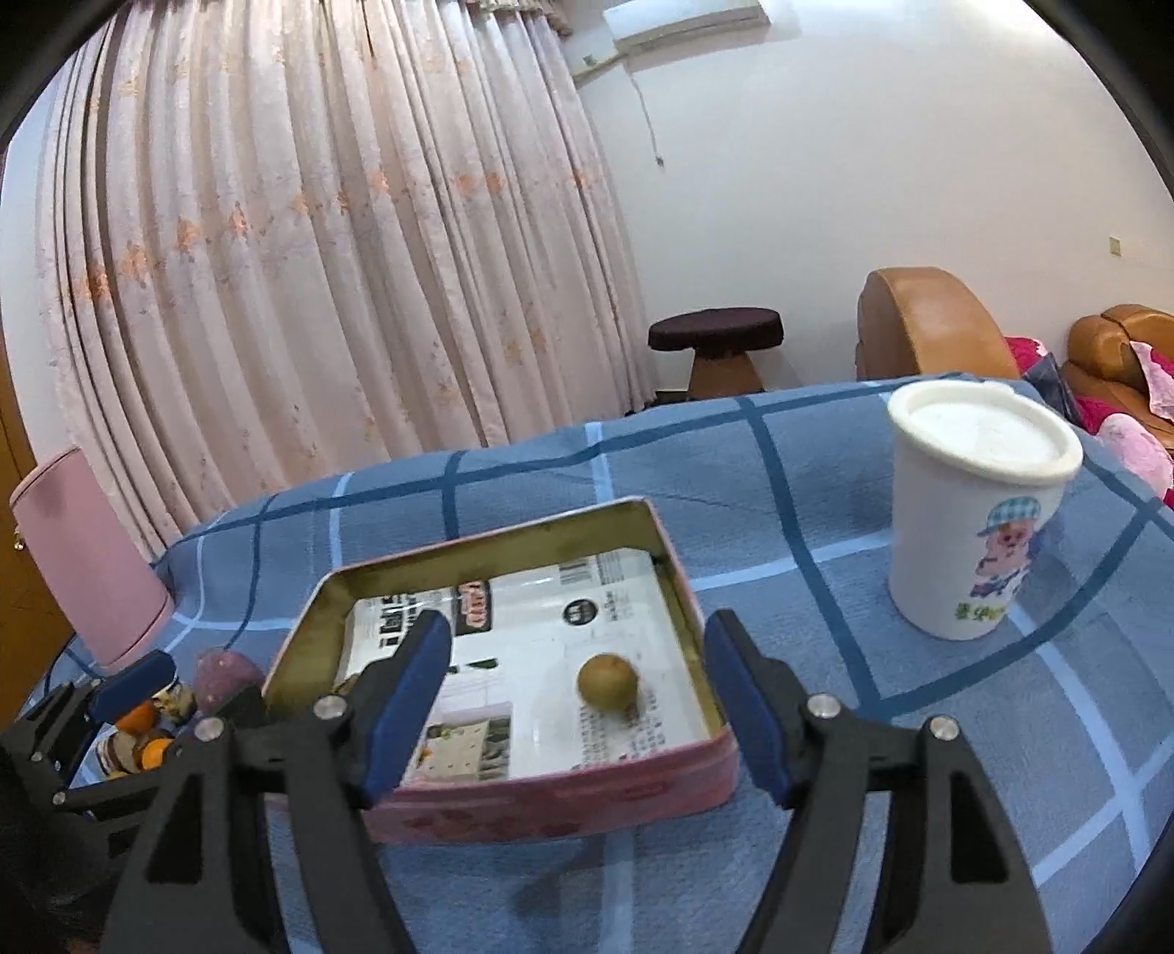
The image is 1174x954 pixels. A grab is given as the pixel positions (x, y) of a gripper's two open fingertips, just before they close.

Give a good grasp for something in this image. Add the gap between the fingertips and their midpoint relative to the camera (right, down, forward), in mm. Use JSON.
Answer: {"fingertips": [[561, 701], [657, 675]], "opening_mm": 43, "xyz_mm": [15, 80, 181]}

